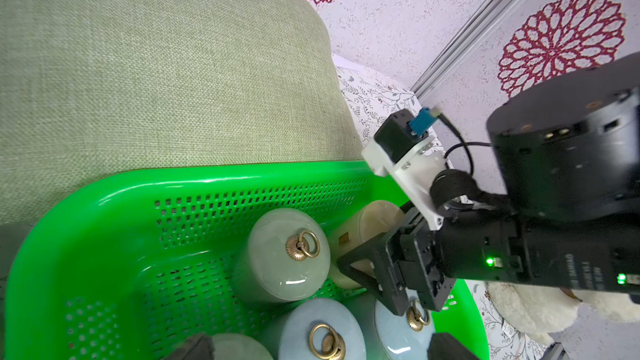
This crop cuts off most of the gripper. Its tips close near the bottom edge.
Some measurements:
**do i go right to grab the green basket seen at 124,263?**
no

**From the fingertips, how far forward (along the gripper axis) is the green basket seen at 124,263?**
about 101 millimetres

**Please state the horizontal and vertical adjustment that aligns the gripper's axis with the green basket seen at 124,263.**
left by 172 millimetres, then down by 43 millimetres

